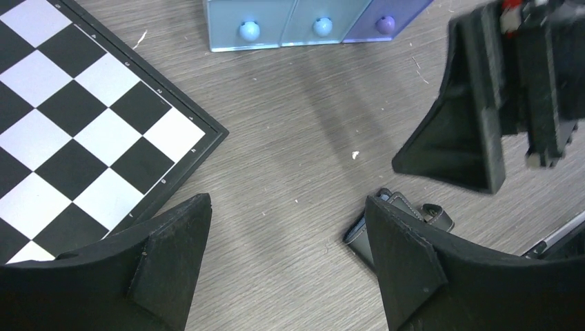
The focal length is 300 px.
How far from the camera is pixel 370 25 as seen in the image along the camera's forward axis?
1.055ft

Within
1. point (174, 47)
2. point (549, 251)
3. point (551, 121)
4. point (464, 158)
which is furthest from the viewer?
point (549, 251)

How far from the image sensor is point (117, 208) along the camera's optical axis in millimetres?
230

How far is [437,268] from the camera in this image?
0.251ft

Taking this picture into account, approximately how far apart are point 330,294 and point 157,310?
0.221 metres

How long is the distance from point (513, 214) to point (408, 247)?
35.8cm

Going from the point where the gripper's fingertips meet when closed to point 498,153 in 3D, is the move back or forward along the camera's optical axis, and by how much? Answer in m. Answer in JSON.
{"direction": "forward", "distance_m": 0.018}

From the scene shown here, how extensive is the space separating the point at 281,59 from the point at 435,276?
28.5cm

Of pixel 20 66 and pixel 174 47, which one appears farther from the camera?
pixel 174 47

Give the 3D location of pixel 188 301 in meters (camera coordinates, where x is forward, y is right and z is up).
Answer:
(0.118, -0.041, -0.054)

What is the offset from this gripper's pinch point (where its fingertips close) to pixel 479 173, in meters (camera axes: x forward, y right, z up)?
(0.030, 0.116, 0.014)

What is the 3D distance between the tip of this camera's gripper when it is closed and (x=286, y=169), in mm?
148

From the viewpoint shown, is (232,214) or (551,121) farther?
(232,214)

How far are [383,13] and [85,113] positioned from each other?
0.291 meters

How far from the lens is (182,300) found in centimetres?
11.1

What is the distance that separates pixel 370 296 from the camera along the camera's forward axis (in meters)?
0.293

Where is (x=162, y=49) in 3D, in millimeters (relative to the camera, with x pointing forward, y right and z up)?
(286, -126, 113)

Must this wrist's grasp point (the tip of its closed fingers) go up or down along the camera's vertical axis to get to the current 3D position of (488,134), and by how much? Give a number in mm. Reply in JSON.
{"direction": "up", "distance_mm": 35}

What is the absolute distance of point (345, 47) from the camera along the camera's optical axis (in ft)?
1.131

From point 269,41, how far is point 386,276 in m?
0.264

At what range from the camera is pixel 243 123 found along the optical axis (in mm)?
293

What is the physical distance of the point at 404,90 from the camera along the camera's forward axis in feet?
1.168

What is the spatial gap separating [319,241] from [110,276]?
9.38 inches

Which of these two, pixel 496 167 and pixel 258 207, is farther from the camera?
pixel 258 207

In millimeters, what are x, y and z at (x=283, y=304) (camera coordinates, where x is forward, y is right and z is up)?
(270, -8, -126)

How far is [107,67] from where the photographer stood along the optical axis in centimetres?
24.9

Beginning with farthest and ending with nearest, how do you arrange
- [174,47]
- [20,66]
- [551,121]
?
1. [174,47]
2. [20,66]
3. [551,121]
